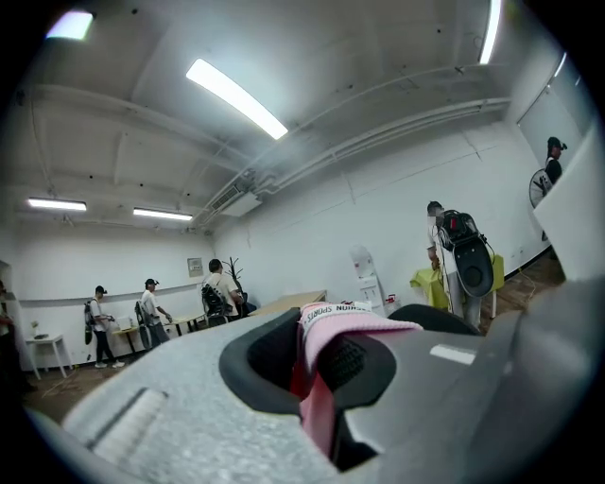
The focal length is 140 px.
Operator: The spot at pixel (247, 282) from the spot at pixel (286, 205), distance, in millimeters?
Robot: About 2261 millimeters
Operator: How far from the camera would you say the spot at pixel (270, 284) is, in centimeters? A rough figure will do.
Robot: About 321 centimeters
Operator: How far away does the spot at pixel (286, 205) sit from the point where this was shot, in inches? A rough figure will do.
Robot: About 121 inches
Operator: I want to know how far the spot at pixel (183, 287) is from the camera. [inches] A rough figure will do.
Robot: About 128 inches
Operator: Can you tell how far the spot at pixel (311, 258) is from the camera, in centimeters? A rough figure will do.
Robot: About 275 centimeters
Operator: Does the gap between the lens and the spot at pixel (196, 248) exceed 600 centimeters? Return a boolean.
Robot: False
